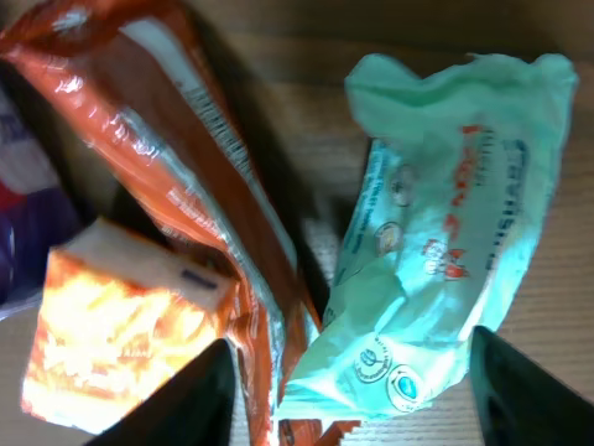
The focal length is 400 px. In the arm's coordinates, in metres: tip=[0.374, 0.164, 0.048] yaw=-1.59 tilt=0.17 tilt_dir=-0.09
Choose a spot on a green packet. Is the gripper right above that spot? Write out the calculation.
Green packet: pixel (465, 125)
Spot straight below the gripper: (339, 338)
Error right in the picture ≈ 0.036 m
Error up in the picture ≈ 0.056 m
Picture right, in the arm's axes = (cos(yaw), sin(yaw)) = (cos(-1.59), sin(-1.59)) = (-0.019, -1.000)
Picture up, in the arm's axes = (-sin(yaw), cos(yaw)) = (1.000, -0.019)
Move = error right × picture right + error up × picture up = 0.036 × (-0.019, -1.000) + 0.056 × (1.000, -0.019) = (0.055, -0.037) m
New position = tip + move = (0.374, 0.164) + (0.055, -0.037) = (0.429, 0.127) m
Length of the move = √(0.055² + (-0.037)²) = 0.066 m
Lined up (within 0.02 m)? 0.066 ≥ 0.02, so no
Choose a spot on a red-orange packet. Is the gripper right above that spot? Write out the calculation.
Red-orange packet: pixel (105, 53)
Spot straight below the gripper: (339, 338)
Error right in the picture ≈ -0.056 m
Error up in the picture ≈ 0.073 m
Picture right, in the arm's axes = (cos(yaw), sin(yaw)) = (cos(-1.59), sin(-1.59)) = (-0.019, -1.000)
Picture up, in the arm's axes = (-sin(yaw), cos(yaw)) = (1.000, -0.019)
Move = error right × picture right + error up × picture up = -0.056 × (-0.019, -1.000) + 0.073 × (1.000, -0.019) = (0.074, 0.055) m
New position = tip + move = (0.374, 0.164) + (0.074, 0.055) = (0.448, 0.219) m
Length of the move = √(0.074² + 0.055²) = 0.092 m
Lined up (within 0.02 m)? 0.092 ≥ 0.02, so no
